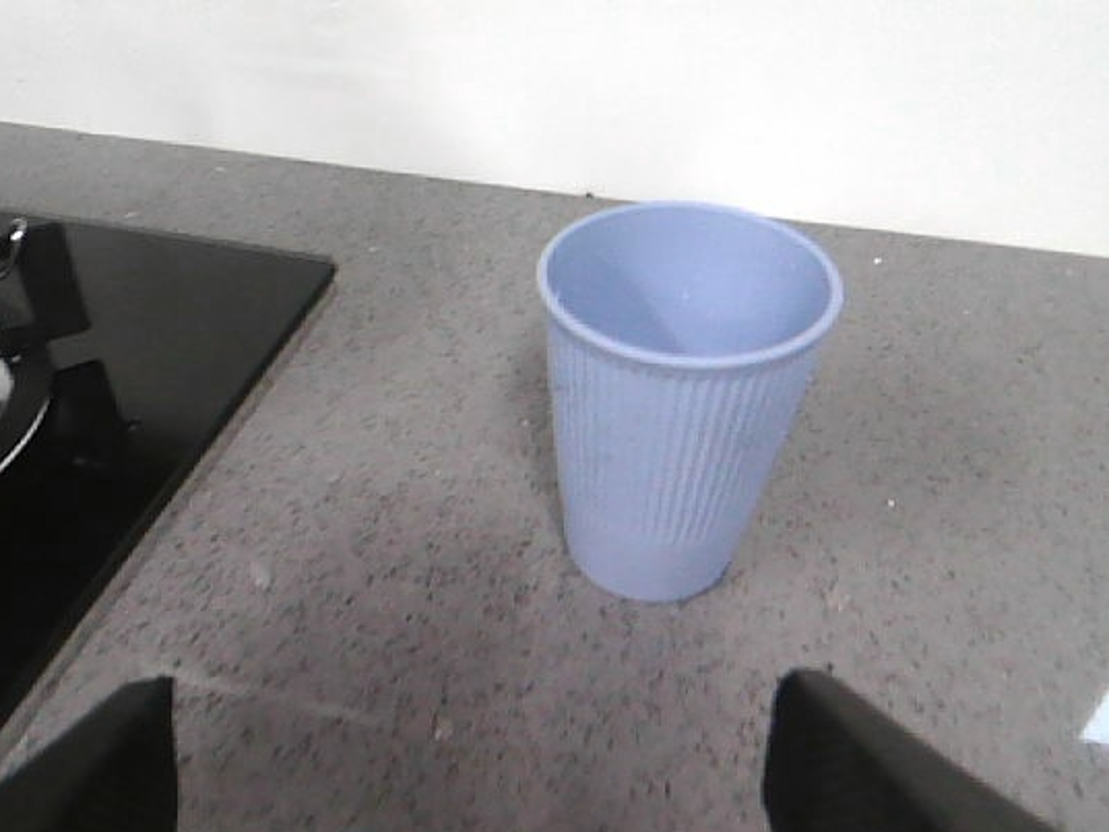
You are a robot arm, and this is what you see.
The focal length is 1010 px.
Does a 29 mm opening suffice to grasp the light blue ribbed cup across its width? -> No.
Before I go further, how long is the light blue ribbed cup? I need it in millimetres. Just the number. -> 120
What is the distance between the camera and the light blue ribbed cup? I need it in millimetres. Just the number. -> 313
